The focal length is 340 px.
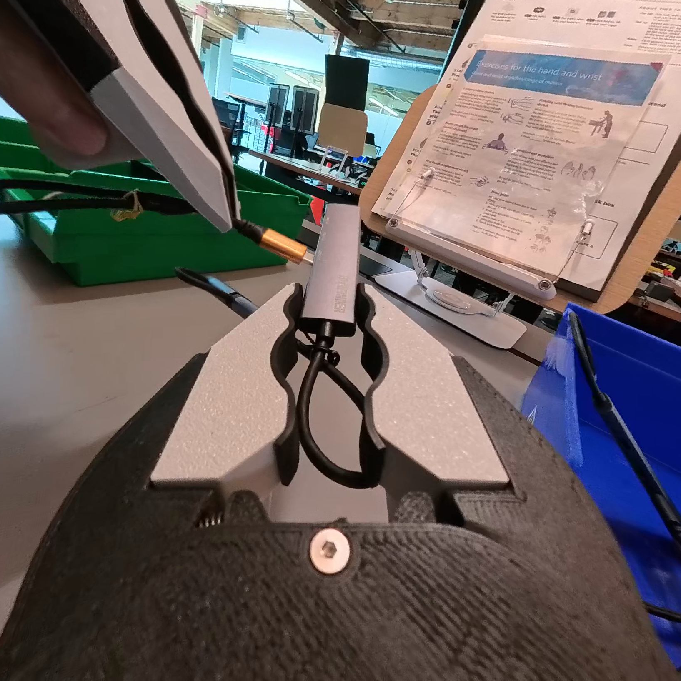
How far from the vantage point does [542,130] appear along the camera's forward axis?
402 mm

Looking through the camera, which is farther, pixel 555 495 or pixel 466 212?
pixel 466 212

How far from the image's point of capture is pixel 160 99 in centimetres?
10.7

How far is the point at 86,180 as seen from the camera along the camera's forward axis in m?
0.26

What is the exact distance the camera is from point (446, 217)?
0.42 m

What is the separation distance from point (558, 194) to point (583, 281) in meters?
0.11

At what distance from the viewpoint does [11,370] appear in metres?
0.20

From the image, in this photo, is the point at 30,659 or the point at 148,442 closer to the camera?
the point at 30,659

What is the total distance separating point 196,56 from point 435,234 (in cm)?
33.9

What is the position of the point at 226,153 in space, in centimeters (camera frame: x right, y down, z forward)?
(-4.9, -8.2, 13.8)

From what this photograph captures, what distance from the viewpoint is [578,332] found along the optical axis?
23.5cm

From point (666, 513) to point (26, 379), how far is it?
0.39 meters

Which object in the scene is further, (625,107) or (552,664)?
(625,107)

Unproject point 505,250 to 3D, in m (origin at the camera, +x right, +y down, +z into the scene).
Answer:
(0.193, -0.108, 0.392)

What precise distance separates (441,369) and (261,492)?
0.05 meters

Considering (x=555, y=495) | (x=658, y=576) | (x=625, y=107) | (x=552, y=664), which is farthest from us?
(x=625, y=107)

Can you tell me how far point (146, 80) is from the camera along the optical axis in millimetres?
103

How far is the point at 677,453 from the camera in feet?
1.05

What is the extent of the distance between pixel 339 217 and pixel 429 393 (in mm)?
128

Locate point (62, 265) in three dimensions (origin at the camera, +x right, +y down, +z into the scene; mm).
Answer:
(-252, -69, 292)

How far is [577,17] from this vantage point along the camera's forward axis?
41.3cm

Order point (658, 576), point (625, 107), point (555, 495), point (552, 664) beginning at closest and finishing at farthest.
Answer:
point (552, 664)
point (555, 495)
point (658, 576)
point (625, 107)

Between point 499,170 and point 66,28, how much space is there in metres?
0.45
